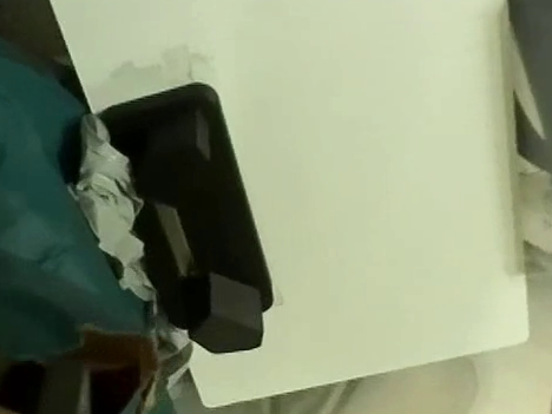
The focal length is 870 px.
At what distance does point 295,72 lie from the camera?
1.413ft

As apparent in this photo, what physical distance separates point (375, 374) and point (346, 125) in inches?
7.62

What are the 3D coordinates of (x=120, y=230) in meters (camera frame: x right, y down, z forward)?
(-0.072, 0.011, 0.399)

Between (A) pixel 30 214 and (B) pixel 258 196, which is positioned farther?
(B) pixel 258 196

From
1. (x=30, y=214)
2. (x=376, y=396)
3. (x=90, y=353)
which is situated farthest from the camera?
(x=376, y=396)

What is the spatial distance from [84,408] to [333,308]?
37.8 centimetres

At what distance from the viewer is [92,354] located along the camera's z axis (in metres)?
0.235

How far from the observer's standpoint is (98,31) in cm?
40.7

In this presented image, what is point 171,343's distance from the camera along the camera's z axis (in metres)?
0.497

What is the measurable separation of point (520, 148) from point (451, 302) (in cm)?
10.1

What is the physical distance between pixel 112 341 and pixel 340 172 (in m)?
0.249

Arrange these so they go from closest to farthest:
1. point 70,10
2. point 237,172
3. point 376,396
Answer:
point 70,10, point 237,172, point 376,396

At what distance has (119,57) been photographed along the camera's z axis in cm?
41.4

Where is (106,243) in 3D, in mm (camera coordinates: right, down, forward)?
(-78, 17, 390)

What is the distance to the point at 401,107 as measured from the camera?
17.61 inches

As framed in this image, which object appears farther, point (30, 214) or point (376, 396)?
point (376, 396)

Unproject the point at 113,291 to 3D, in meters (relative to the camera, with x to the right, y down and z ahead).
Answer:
(-0.073, 0.038, 0.384)

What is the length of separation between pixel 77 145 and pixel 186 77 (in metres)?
0.063

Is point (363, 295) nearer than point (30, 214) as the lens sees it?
No

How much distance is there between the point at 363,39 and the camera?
42.6cm

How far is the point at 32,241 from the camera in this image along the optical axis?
345 mm

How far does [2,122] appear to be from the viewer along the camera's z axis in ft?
1.187

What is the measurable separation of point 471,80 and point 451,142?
0.034m
